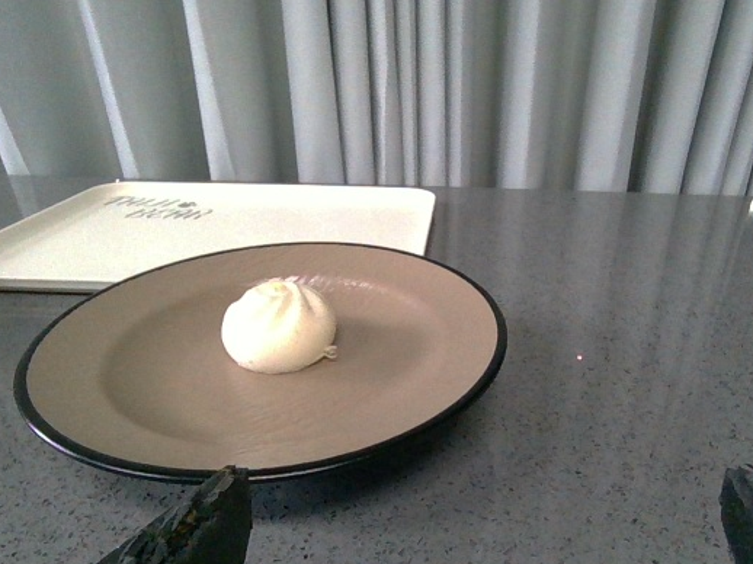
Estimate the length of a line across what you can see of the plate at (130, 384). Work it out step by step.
Real span ≈ 20.9 cm
Opposite edges: (20, 408), (502, 318)
Apparent span = √((502 - 20)² + (408 - 318)²) = 490 px
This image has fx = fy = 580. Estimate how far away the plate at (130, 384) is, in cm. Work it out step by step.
Depth = focal length × real span / apparent span = 580 × 20.9 / 490 = 24.7 cm
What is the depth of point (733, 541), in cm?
9.7
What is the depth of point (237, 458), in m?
0.205
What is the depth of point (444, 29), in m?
0.607
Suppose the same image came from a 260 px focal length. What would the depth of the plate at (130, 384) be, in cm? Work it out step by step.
Depth = focal length × real span / apparent span = 260 × 20.9 / 490 = 11.1 cm
